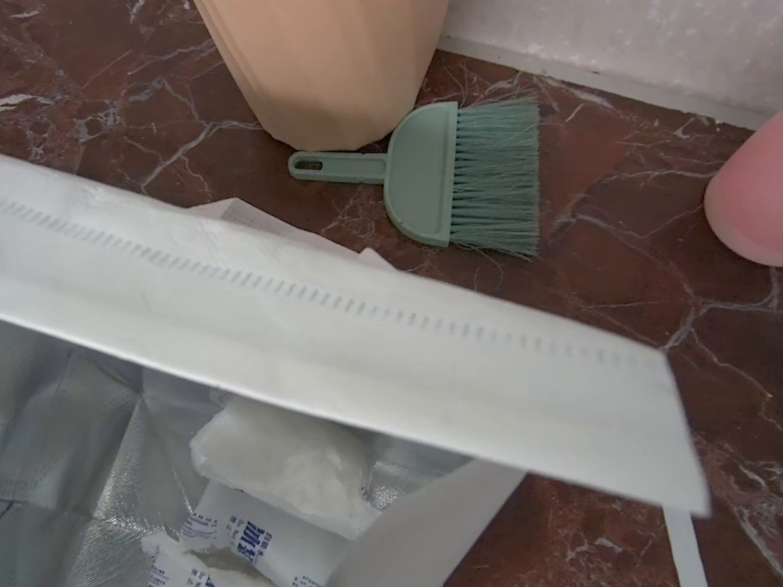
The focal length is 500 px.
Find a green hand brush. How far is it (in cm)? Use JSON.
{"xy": [458, 167], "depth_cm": 39.3}
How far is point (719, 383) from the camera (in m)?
0.33
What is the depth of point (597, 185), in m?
0.38
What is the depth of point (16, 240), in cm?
10.7
